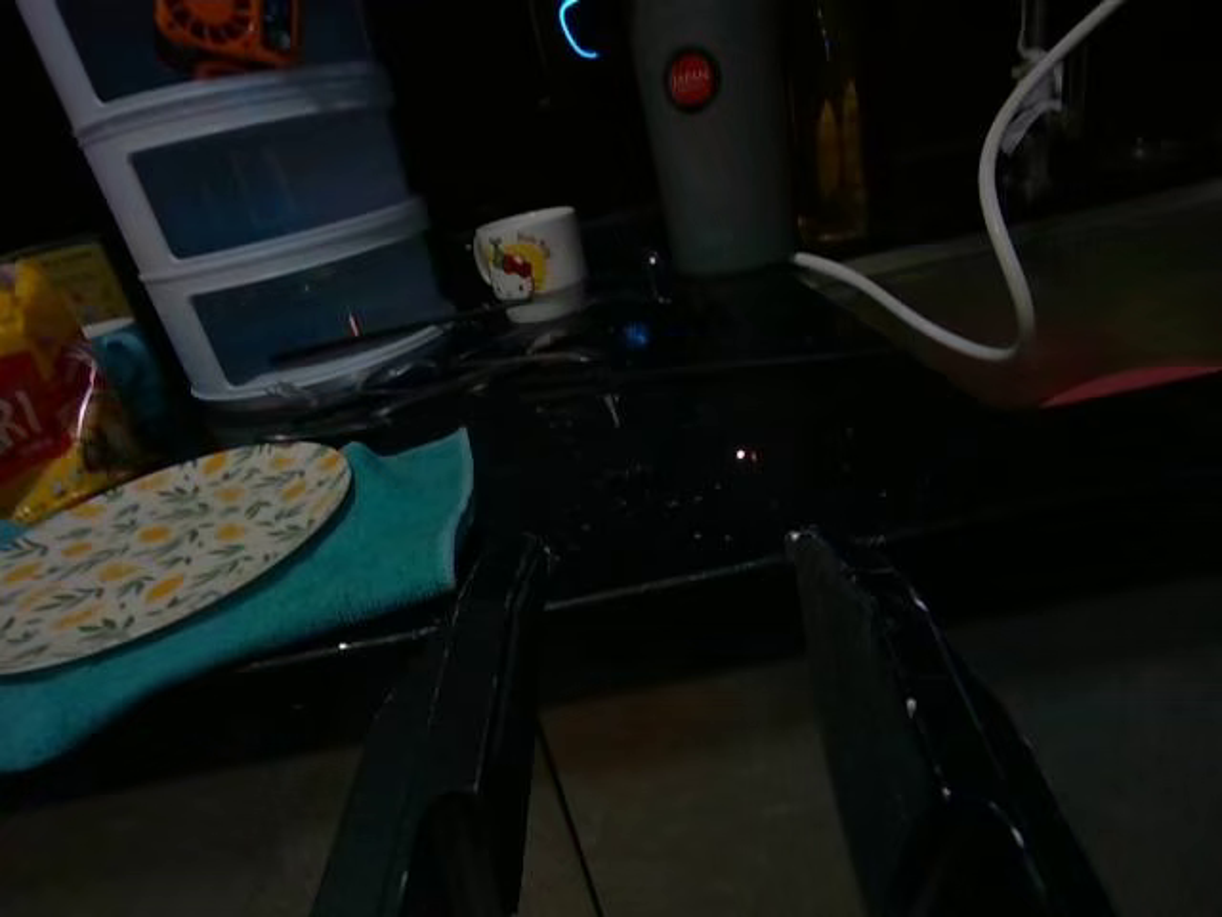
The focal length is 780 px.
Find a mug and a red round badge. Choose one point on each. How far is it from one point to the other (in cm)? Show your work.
Mug: pixel (527, 253), depth ≈ 64.6 cm
Red round badge: pixel (694, 71), depth ≈ 61.9 cm
Offset in the image plane ≈ 19.4 cm
Depth offset = 64.6 - 61.9 = 2.7 cm
Distance = sqrt(offset in the image plane^2 + depth offset^2) = sqrt(19.4^2 + 2.7^2) = 19.6 cm
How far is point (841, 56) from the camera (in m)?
0.665
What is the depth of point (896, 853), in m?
0.072
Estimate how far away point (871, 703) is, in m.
0.080
